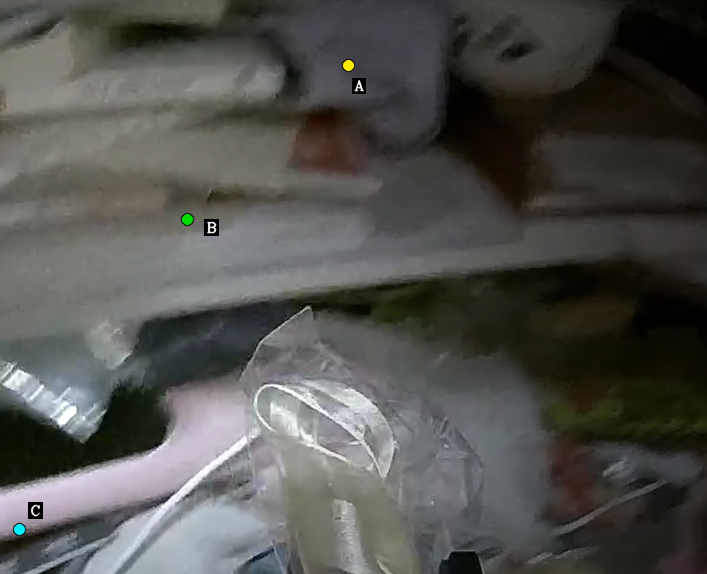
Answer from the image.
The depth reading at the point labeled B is 26.8 centimeters.
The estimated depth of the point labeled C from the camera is 21.2 centimeters.
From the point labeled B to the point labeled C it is 13.8 centimeters.
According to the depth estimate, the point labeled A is 31.5 centimeters from the camera.
